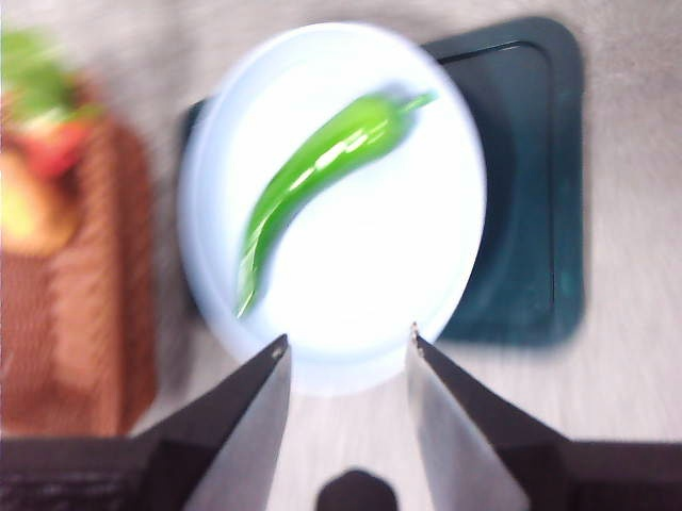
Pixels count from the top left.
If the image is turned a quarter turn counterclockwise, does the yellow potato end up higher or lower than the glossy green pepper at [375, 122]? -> Lower
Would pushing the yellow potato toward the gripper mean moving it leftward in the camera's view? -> No
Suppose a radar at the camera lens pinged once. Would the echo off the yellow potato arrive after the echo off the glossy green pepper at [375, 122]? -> Yes
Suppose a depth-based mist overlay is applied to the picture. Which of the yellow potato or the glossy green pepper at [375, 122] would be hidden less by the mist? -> The glossy green pepper
